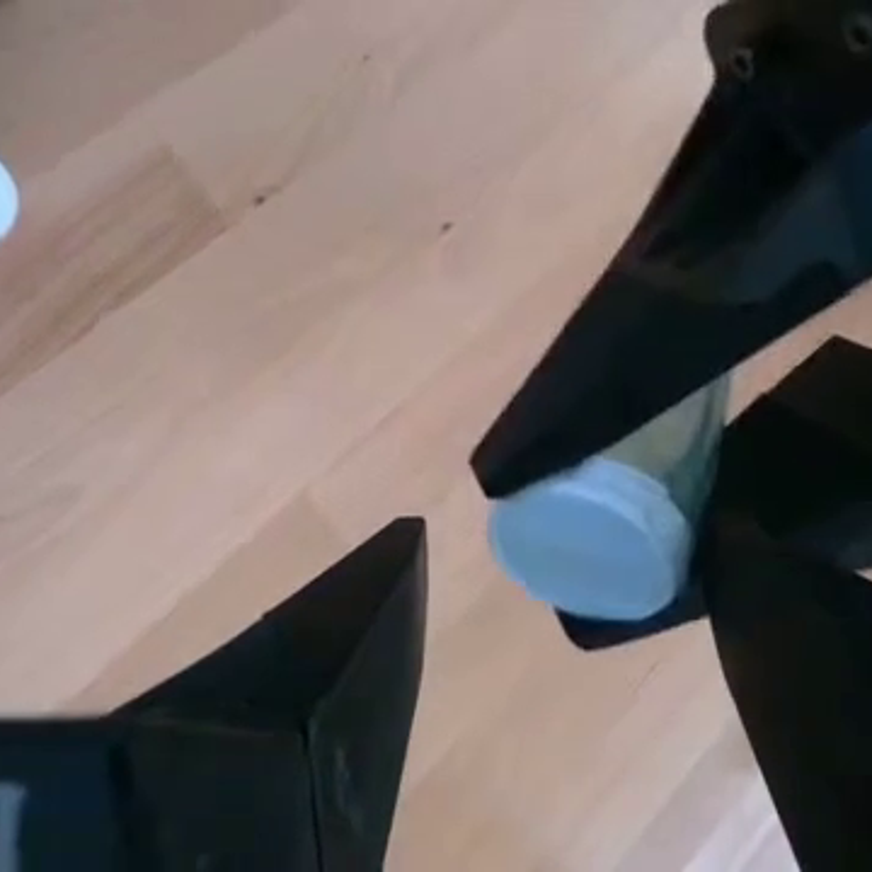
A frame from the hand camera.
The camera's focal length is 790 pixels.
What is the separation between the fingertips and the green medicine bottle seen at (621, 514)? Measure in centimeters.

1.3 cm

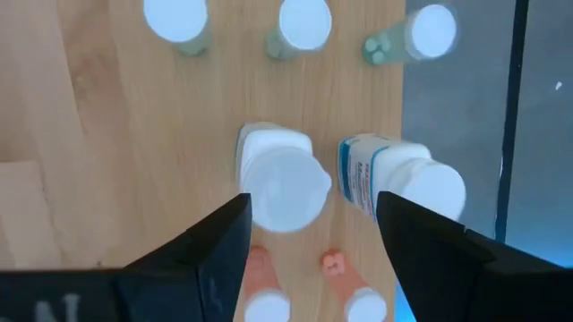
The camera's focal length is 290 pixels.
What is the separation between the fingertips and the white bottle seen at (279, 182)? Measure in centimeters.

2.0 cm

